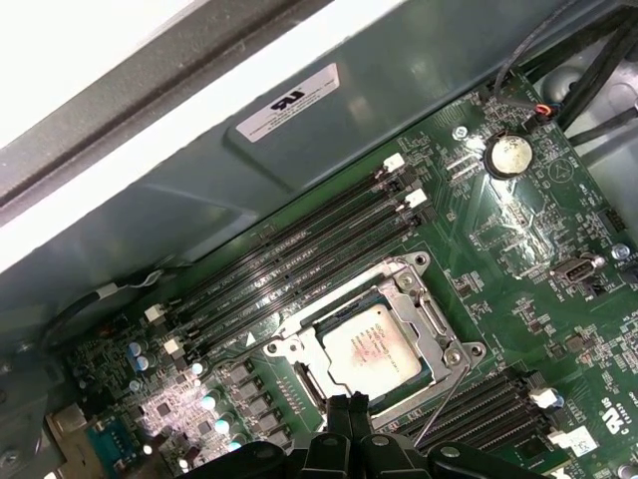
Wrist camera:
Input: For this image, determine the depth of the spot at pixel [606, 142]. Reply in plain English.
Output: Seen from the camera, the spot at pixel [606, 142] lies at a depth of 0.213 meters.
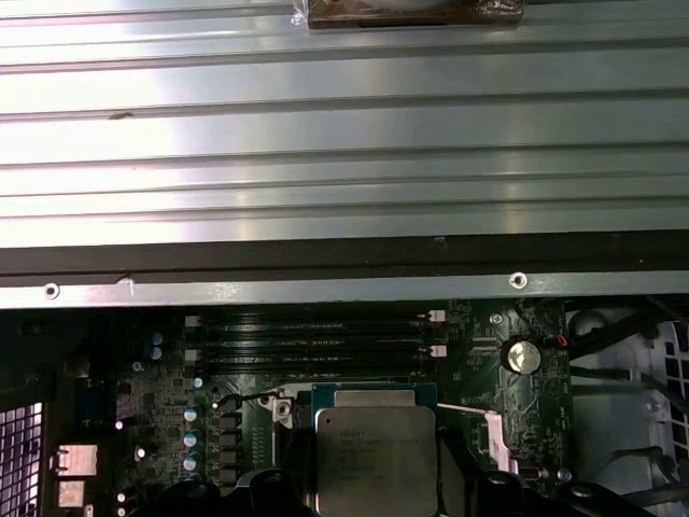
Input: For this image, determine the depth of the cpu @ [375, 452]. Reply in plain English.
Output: Seen from the camera, the cpu @ [375, 452] lies at a depth of 0.148 meters.
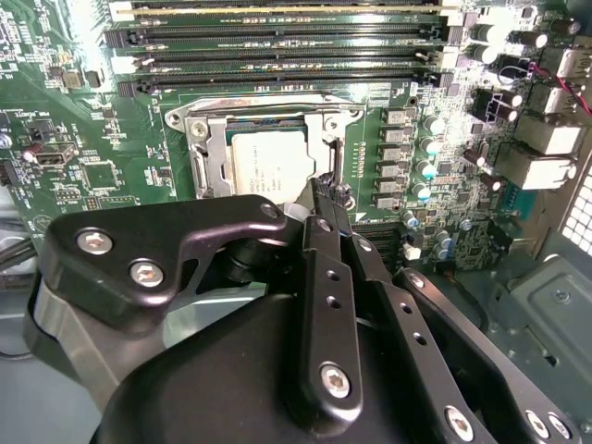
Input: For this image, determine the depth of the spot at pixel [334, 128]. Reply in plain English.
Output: Seen from the camera, the spot at pixel [334, 128] lies at a depth of 0.193 meters.
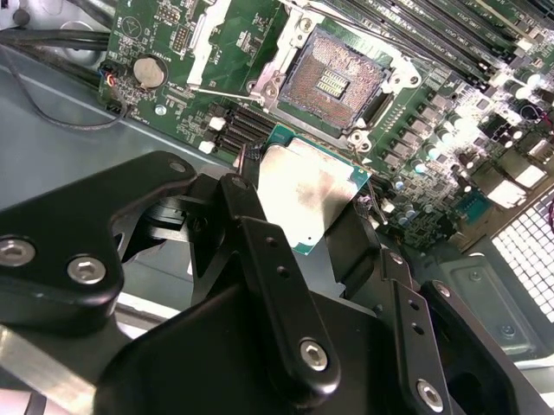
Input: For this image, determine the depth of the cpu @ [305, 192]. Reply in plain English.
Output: Seen from the camera, the cpu @ [305, 192] lies at a depth of 0.147 meters.
